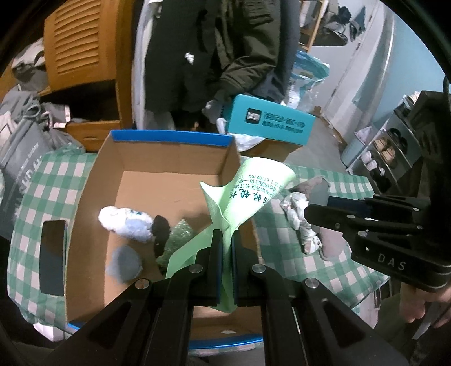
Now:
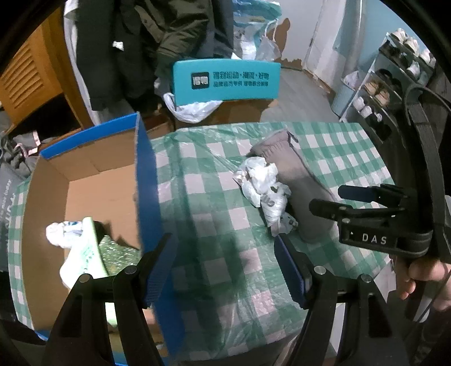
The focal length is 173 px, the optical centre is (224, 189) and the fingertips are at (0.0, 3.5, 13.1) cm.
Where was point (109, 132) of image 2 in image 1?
[196, 141]
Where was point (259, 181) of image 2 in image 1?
[302, 210]
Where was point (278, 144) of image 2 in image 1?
[316, 186]
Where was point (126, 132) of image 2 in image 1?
[214, 147]
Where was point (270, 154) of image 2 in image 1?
[309, 193]
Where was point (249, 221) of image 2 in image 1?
[289, 239]
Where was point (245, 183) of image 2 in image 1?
[290, 210]
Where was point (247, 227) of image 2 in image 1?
[288, 243]
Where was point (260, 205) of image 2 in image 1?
[299, 228]
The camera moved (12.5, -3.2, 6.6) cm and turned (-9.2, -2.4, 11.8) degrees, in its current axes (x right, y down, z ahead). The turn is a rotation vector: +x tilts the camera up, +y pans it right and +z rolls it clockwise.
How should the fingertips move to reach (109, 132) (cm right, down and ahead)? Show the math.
In image 1: (196, 141)
Lens distortion: too large to triangulate
Estimated depth: about 21.2 cm
Right of the camera: about -17.6 cm
Down from the camera: about -8.7 cm
Offset = (right, down, depth) - fingertips = (-17.6, -8.7, 21.2) - (0.0, 3.5, 13.1) = (-17.6, -12.2, 8.1) cm
Would closing now pinch that exact spot? no
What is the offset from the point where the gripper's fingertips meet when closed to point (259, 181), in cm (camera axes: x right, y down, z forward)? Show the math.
In image 1: (302, 210)
Lens distortion: too large to triangulate
Estimated depth: about 26.4 cm
Right of the camera = (x - centre x) * depth / focal length = (259 - 224) * 26.4 / 173 = 5.3 cm
Down from the camera = (y - centre y) * depth / focal length = (181 - 189) * 26.4 / 173 = -1.2 cm
Offset = (right, down, depth) - fingertips = (5.3, -1.2, 26.4) - (0.0, 3.5, 13.1) = (5.3, -4.7, 13.3) cm
Would closing now pinch that exact spot? no
